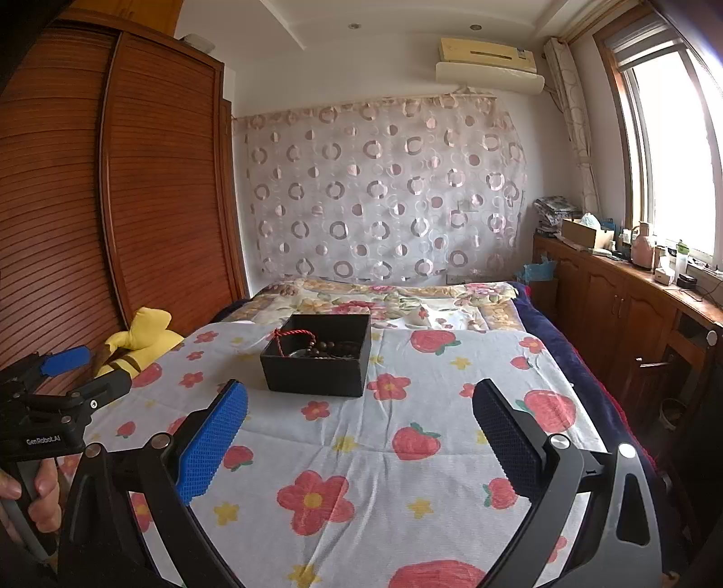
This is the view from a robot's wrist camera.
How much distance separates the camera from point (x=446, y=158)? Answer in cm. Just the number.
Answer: 183.5
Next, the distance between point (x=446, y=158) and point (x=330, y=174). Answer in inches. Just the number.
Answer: 36.0
